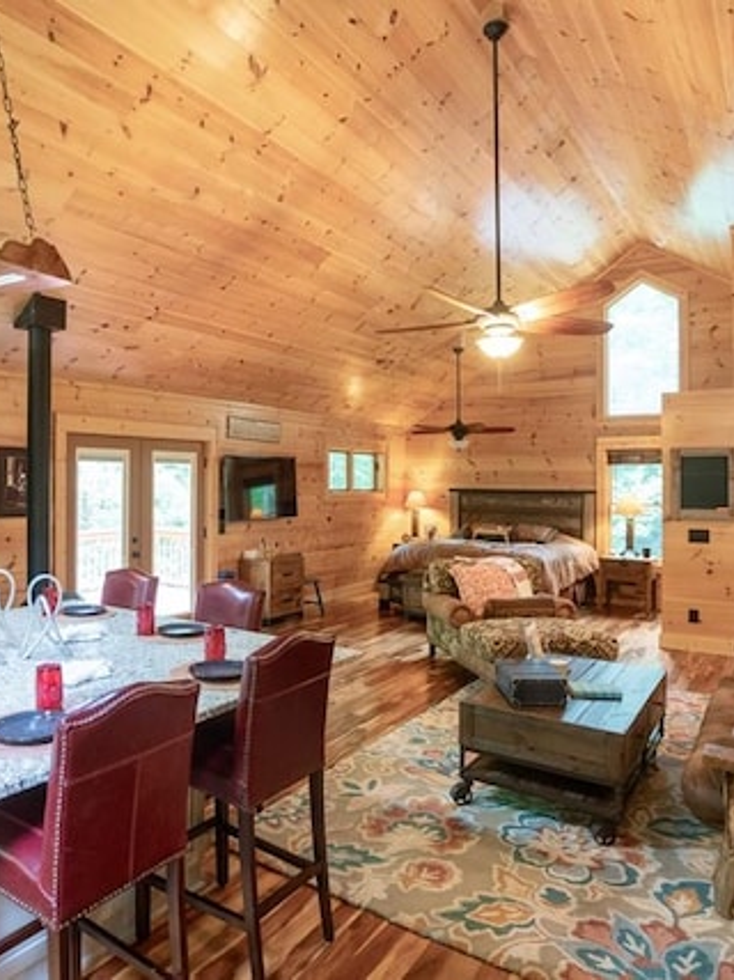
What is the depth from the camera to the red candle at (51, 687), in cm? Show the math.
Edges: (49, 661), (49, 712)
Actual size across the line of sight ≈ 14.7 cm
Size in pixels = 712 − 661 = 51 px
Focal length ≈ 710 px
Distance from the camera = focal length × actual size / size in pixels = 710 × 14.7 / 51 = 204.6 cm
